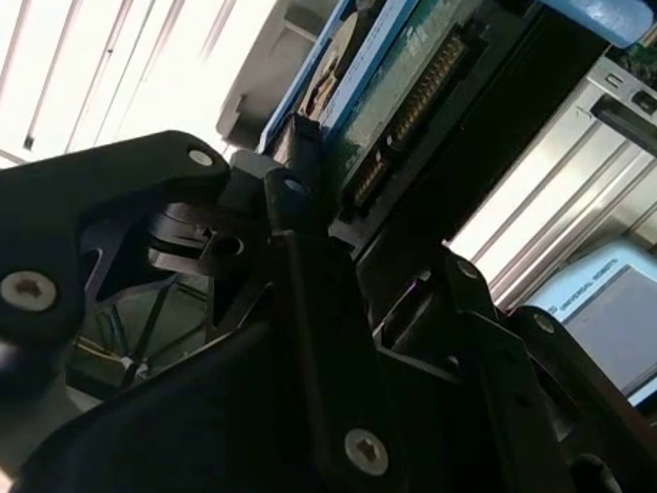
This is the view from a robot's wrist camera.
Prompt: Not the pixel distance, the real one: how far is the spot at (520,57) from the spot at (600,350)?
Response: Estimated: 65.4 cm.

Prompt: What is the depth value of the spot at (524,220)?
Response: Around 61.5 cm.

Prompt: Between the spot at (354,335) and the spot at (59,185), what's the distance?
Response: I get 5.0 cm.

Prompt: Which is further into the scene, the spot at (520,57) or the spot at (136,40)?
Response: The spot at (136,40) sits farther back.

